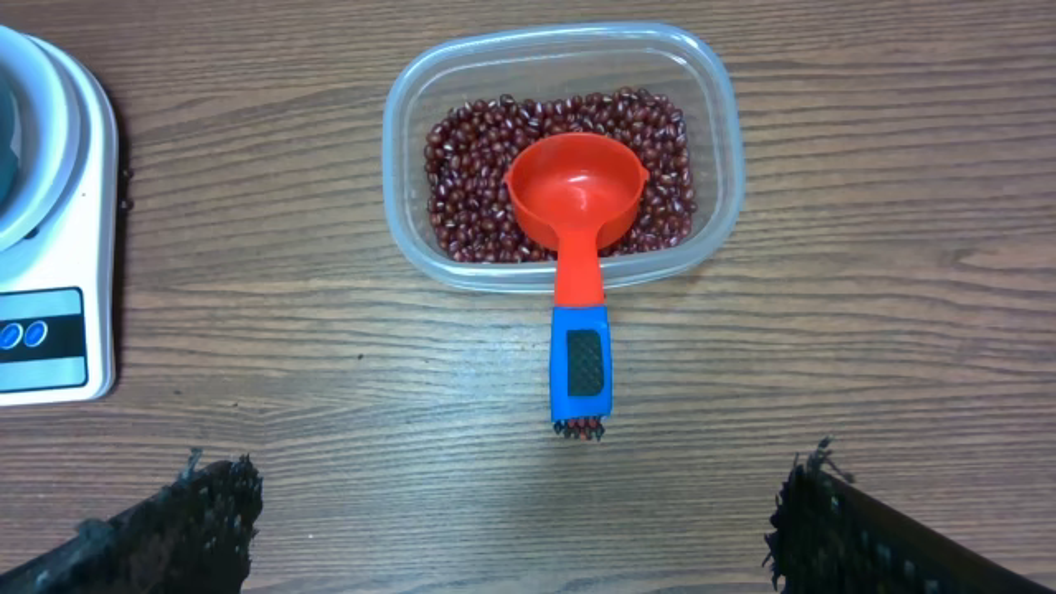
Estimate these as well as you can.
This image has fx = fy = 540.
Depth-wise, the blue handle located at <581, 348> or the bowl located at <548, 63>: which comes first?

the blue handle

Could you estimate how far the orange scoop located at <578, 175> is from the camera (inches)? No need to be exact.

11 in

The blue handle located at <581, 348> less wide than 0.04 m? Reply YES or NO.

YES

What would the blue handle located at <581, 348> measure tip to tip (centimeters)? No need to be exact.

4 cm

